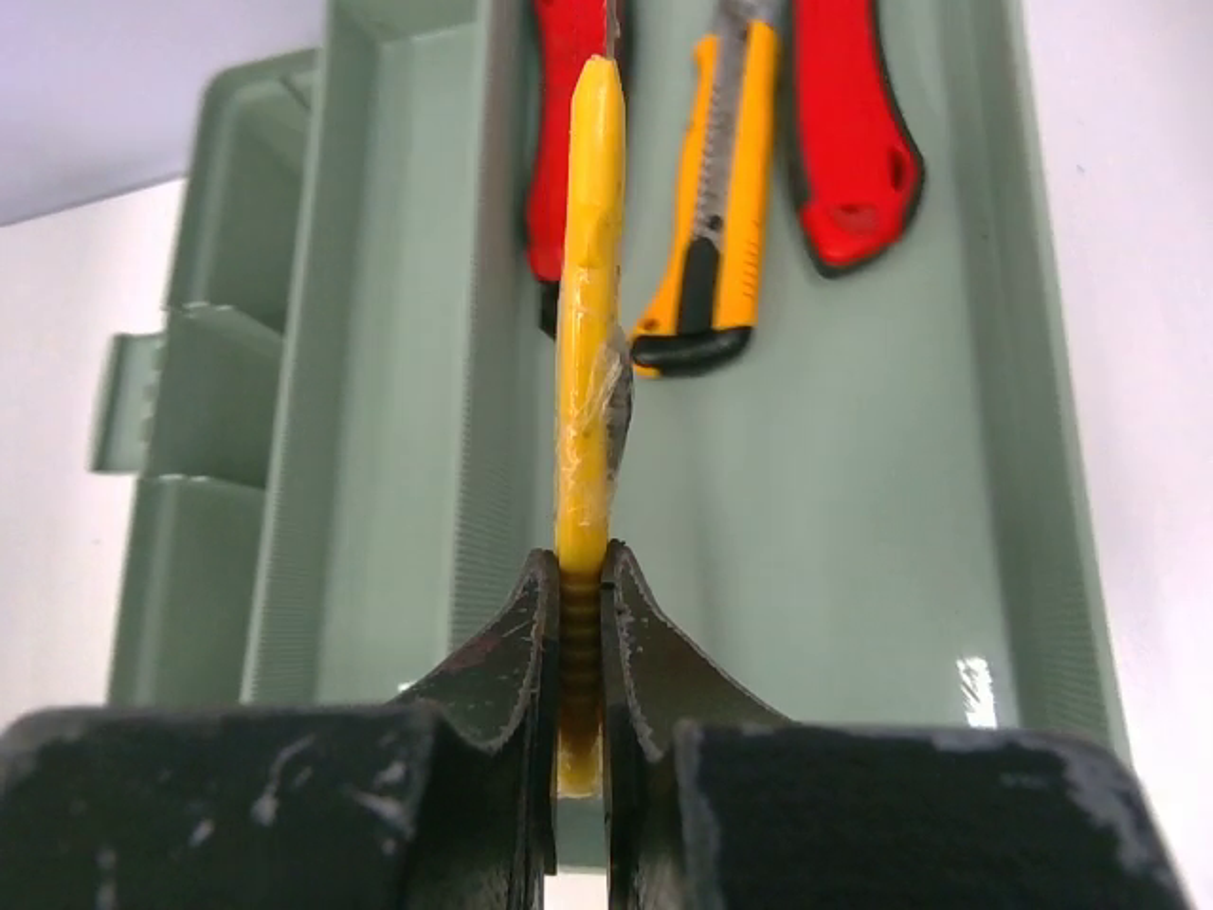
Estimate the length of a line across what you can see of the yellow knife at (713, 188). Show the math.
Physical size ≈ 3.1 cm
Endpoints: (677, 180), (768, 200)
Apparent size = √((768 − 677)² + (200 − 180)²) = 93 px
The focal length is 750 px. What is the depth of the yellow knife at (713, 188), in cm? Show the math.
Distance = focal length × physical size / apparent size = 750 × 3.1 / 93 = 25.0 cm
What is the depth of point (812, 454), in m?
0.228
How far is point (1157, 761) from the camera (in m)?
0.339
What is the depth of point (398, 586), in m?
0.330
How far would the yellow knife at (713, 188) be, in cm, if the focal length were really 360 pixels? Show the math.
Distance = focal length × physical size / apparent size = 360 × 3.1 / 93 = 12.0 cm
